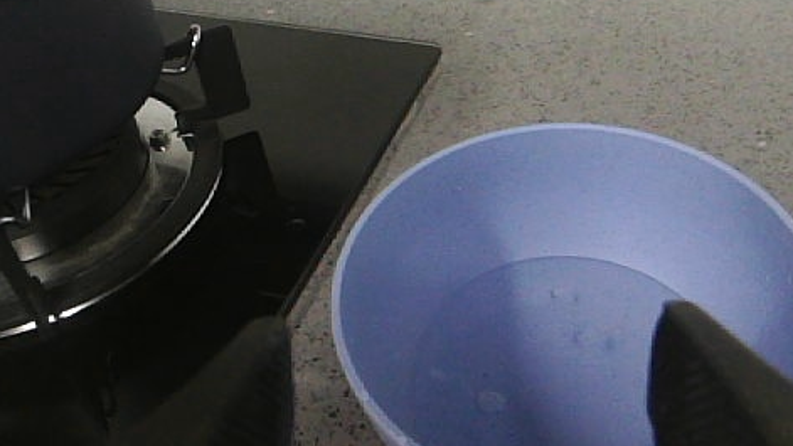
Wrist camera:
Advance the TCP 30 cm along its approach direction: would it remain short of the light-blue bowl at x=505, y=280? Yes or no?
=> No.
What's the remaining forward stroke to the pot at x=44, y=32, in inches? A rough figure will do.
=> 7 in.
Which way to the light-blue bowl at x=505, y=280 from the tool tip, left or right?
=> Right.
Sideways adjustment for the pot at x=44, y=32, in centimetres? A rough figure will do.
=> Left by 14 cm.
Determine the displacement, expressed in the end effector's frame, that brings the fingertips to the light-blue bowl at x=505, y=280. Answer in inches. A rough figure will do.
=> Right by 1 in, then down by 4 in, then forward by 7 in.
